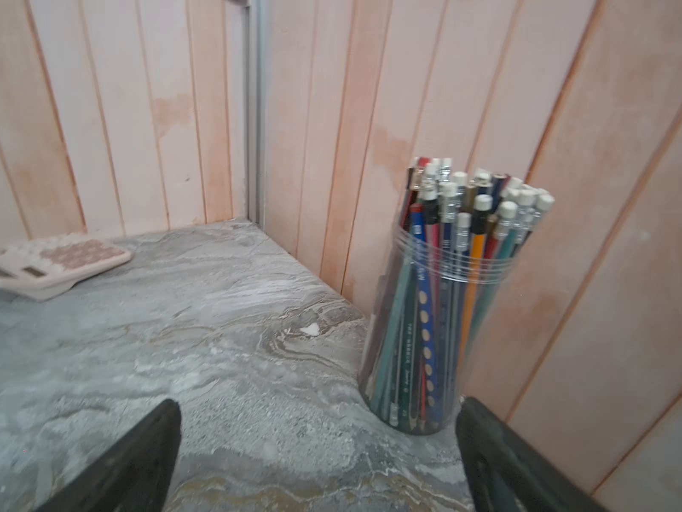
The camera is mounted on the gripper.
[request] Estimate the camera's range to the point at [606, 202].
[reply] about 8.5 inches
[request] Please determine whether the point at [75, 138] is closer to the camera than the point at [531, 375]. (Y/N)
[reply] N
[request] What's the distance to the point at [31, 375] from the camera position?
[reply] about 9.1 inches
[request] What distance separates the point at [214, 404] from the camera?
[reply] about 9.2 inches
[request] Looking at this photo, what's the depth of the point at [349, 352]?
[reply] about 12.1 inches
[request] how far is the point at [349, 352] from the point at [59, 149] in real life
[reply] about 17.8 inches
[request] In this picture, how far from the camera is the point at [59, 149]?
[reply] about 14.2 inches
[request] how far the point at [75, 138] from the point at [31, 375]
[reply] about 11.7 inches
